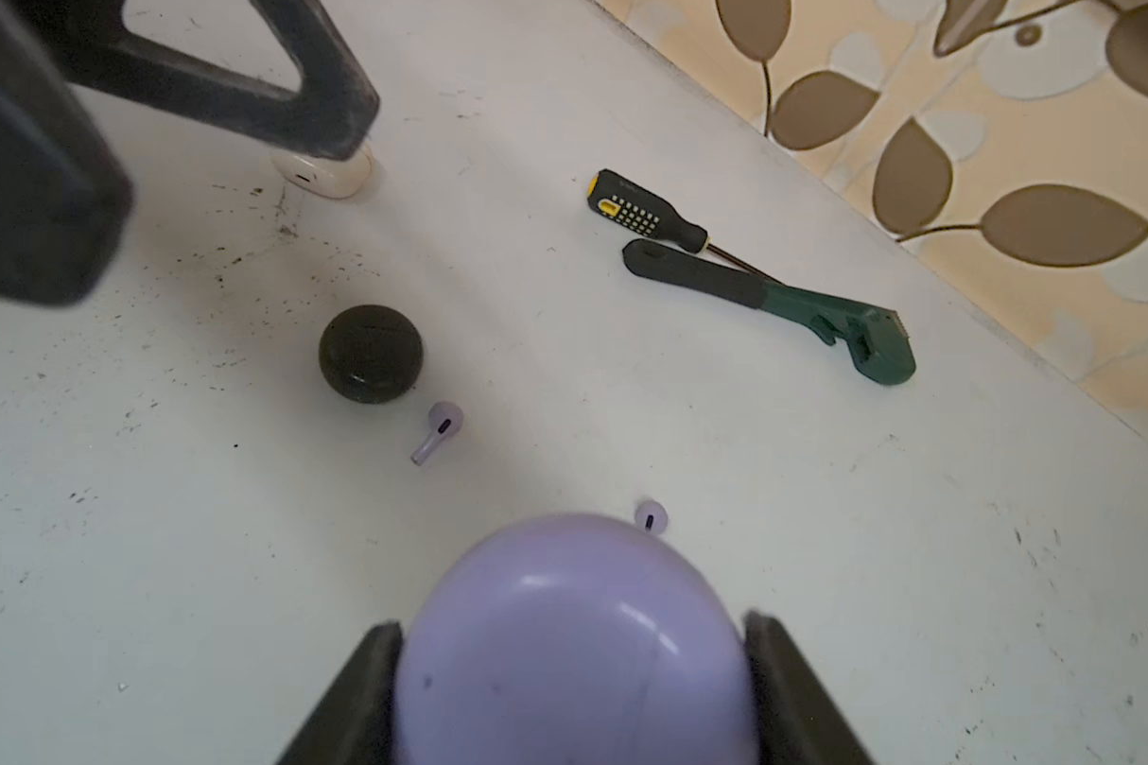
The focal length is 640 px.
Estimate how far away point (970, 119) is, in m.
0.550
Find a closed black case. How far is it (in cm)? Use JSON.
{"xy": [370, 351], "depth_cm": 30.7}
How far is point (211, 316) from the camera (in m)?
0.308
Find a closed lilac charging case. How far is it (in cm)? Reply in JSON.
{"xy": [573, 691], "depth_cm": 7.9}
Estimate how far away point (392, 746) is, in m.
0.083
